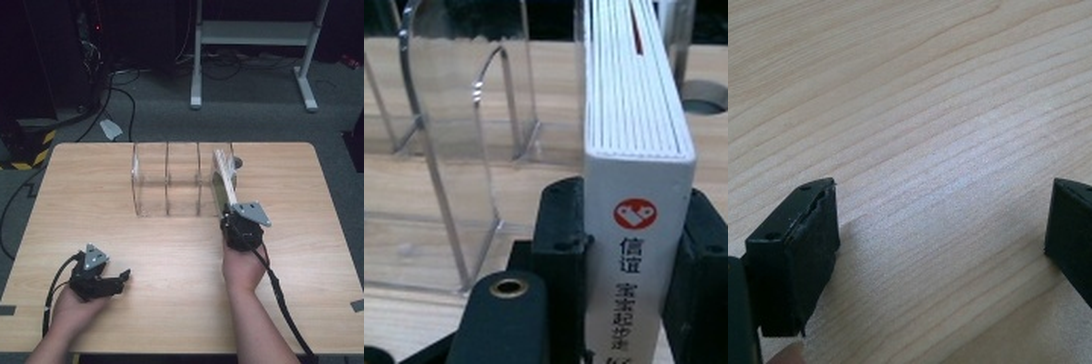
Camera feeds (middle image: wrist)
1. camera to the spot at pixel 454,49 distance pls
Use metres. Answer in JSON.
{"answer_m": 0.173}
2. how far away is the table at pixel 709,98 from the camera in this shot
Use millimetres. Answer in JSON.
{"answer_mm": 325}
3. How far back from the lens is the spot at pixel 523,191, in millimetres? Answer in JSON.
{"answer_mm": 265}
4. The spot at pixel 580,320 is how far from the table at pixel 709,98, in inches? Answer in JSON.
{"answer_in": 11.2}
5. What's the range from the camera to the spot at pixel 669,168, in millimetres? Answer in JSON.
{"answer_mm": 68}
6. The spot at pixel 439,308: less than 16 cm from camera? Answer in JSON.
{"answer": false}
